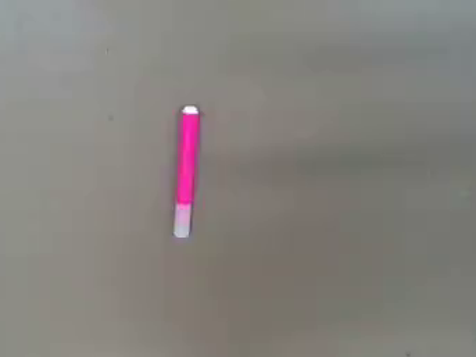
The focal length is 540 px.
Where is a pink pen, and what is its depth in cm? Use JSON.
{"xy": [186, 170], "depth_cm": 53.2}
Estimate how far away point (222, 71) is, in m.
0.512
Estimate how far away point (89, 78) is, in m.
0.512
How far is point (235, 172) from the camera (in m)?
0.543
